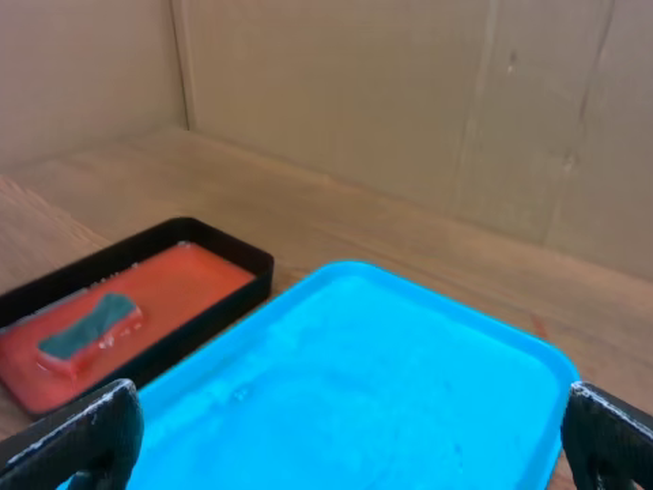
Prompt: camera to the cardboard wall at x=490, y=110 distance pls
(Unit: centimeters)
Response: 57.4 cm.

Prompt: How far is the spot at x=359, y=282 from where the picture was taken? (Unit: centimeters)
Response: 53.2 cm.

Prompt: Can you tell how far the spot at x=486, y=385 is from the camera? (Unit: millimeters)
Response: 392 mm.

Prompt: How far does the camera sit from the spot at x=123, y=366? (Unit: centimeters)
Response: 37.6 cm.

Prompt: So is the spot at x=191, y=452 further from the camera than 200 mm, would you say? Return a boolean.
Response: True

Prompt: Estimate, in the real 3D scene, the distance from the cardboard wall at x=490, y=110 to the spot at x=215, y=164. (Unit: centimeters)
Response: 52.2 cm.

